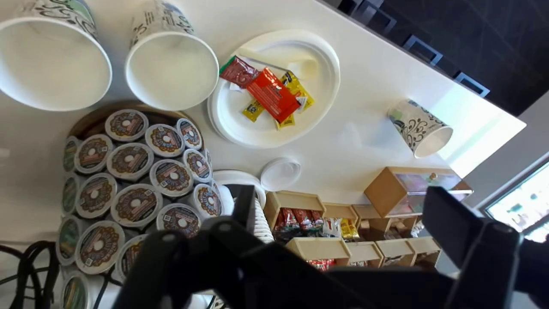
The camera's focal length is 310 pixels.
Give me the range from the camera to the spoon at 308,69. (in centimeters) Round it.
51
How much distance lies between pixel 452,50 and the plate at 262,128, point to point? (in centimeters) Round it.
188
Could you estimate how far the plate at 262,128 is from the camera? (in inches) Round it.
22
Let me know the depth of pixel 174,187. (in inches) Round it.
14
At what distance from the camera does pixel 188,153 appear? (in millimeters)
407
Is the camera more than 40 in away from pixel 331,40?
No
